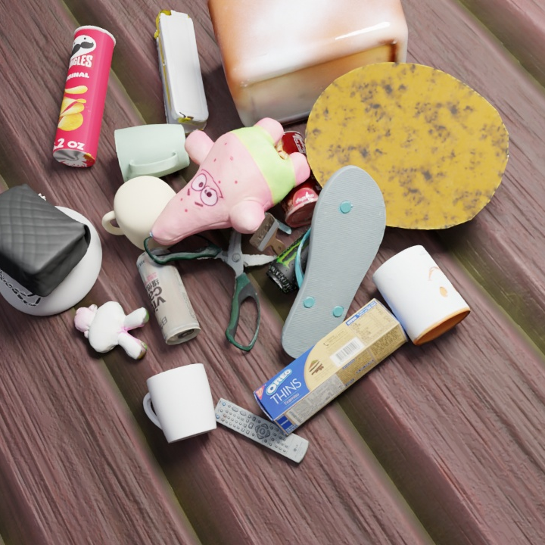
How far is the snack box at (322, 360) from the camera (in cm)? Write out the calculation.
Opposite edges: (267, 416), (394, 316)
Physical size across the view ≈ 21.1 cm
Apparent size = √((394 - 267)² + (416 - 316)²) = 162 px
Focal length ≈ 690 px
Depth = focal length · physical size / apparent size = 690 · 21.1 / 162 = 89.9 cm
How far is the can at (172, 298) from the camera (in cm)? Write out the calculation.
Opposite edges: (144, 252), (181, 343)
Physical size across the view ≈ 14.1 cm
Apparent size = √((181 - 144)² + (343 - 252)²) = 98 px
Depth = focal length · physical size / apparent size = 690 · 14.1 / 98 = 99.3 cm
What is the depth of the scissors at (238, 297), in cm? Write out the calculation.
Opposite edges: (144, 238), (251, 349)
Physical size across the view ≈ 21.9 cm
Apparent size = √((251 - 144)² + (349 - 238)²) = 154 px
Depth = focal length · physical size / apparent size = 690 · 21.9 / 154 = 98.1 cm
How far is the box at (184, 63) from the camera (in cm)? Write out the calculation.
Opposite edges: (169, 10), (190, 131)
Physical size across the view ≈ 19.7 cm
Apparent size = √((190 - 169)² + (131 - 10)²) = 123 px
Depth = focal length · physical size / apparent size = 690 · 19.7 / 123 = 110.5 cm
